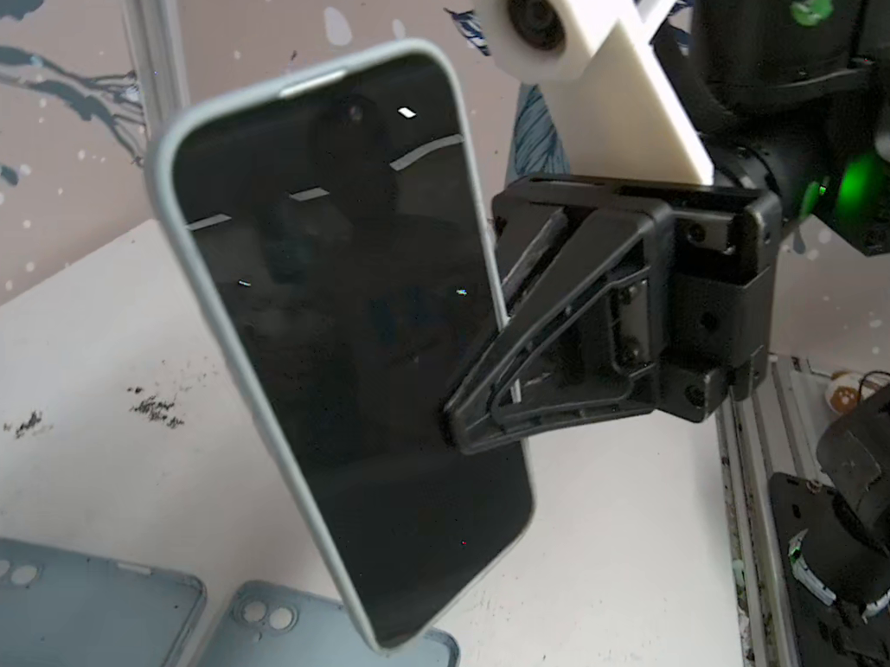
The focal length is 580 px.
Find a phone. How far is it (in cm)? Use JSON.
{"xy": [353, 347], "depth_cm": 14.1}
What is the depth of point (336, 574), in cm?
16.2
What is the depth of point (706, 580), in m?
0.443
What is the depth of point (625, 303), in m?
0.182
